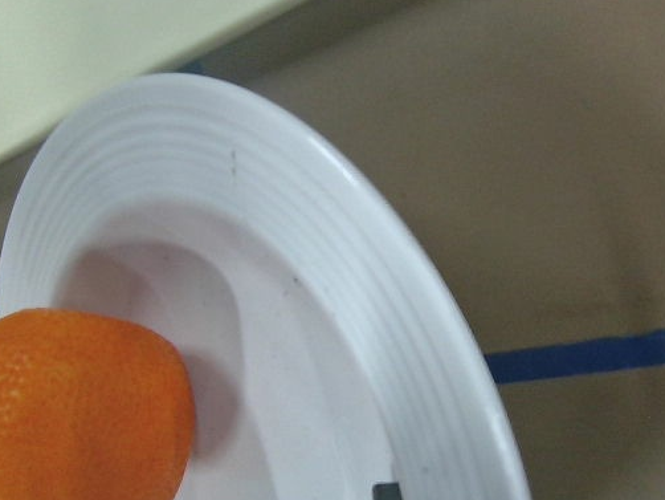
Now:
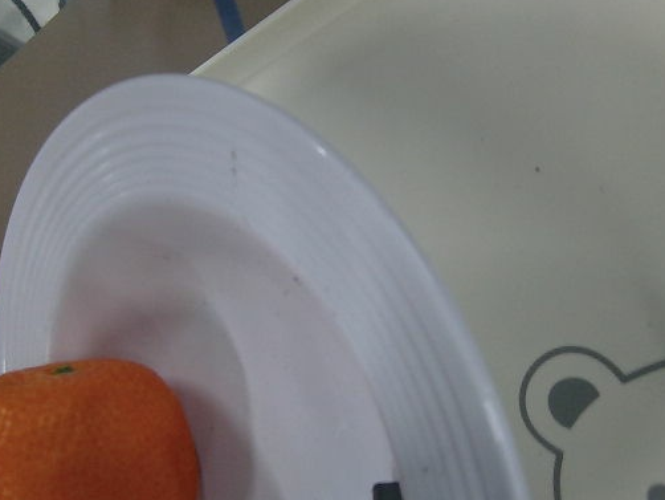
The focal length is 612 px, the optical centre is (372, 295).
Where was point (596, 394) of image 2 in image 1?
out of view
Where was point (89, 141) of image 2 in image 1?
moved
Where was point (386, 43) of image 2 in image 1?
out of view
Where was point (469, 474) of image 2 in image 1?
moved
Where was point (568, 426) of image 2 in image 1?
out of view
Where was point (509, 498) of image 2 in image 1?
moved
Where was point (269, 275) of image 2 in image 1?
moved
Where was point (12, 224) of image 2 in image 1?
moved
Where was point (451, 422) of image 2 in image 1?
moved
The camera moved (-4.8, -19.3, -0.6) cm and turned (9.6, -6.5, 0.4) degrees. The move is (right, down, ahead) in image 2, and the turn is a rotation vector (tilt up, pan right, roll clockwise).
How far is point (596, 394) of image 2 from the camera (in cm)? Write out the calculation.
In image 1: out of view, so can't triangulate
Depth ≈ 19.1 cm
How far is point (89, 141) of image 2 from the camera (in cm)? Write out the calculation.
In image 1: it moved, so can't triangulate
Depth ≈ 16.5 cm
